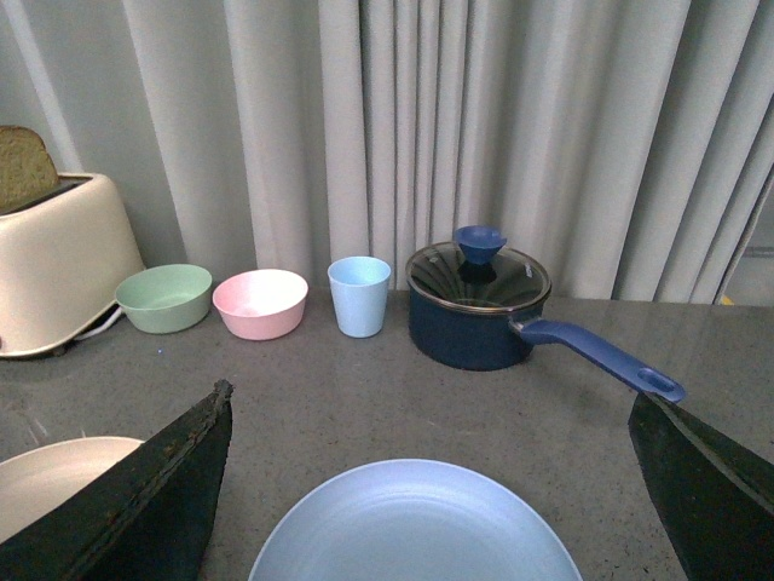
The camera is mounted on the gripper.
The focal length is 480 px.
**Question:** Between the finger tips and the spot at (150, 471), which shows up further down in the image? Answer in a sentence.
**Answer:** The spot at (150, 471) is further down in the image.

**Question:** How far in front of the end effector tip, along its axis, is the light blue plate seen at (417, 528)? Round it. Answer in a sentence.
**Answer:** The approach depth from the fingertips to the light blue plate seen at (417, 528) is about 15 cm.

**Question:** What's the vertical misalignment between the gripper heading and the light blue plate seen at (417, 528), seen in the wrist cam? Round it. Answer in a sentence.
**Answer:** The tool-frame vertical offset from the gripper line to the light blue plate seen at (417, 528) comes out to 27 cm down.

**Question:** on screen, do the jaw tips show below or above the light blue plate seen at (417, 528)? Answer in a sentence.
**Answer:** In the photo, the jaw tips are above the light blue plate seen at (417, 528).

